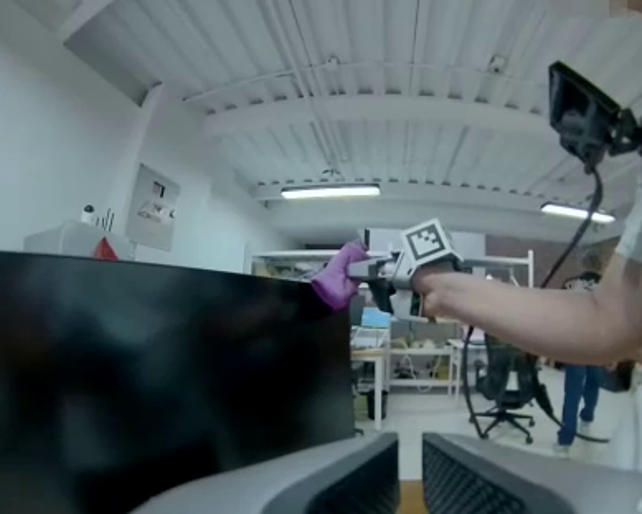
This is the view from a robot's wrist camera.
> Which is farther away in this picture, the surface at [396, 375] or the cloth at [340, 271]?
My answer is the surface at [396, 375].
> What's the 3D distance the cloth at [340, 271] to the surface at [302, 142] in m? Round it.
I get 2.5 m.
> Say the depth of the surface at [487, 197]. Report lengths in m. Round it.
2.9 m or so.
